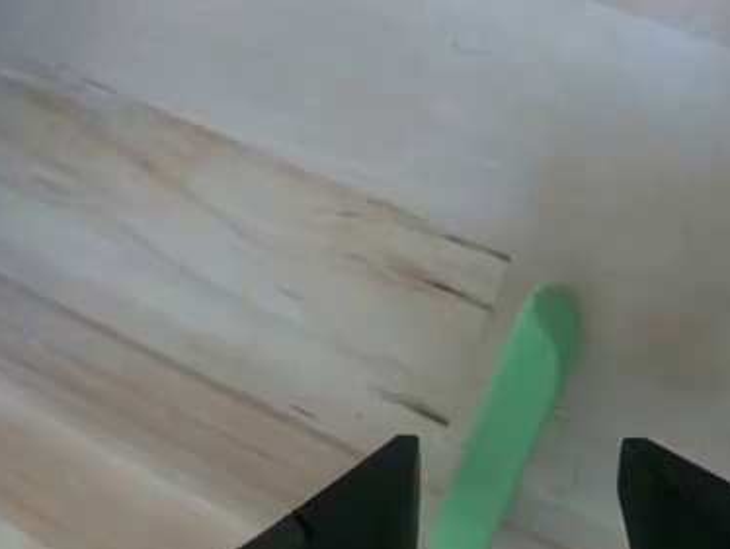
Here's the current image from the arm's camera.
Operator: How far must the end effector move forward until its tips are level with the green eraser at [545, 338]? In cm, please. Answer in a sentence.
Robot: The remaining forward travel before the fingers are even with the green eraser at [545, 338] is 1.4cm.
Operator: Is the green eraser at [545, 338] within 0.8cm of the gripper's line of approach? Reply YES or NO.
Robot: NO.
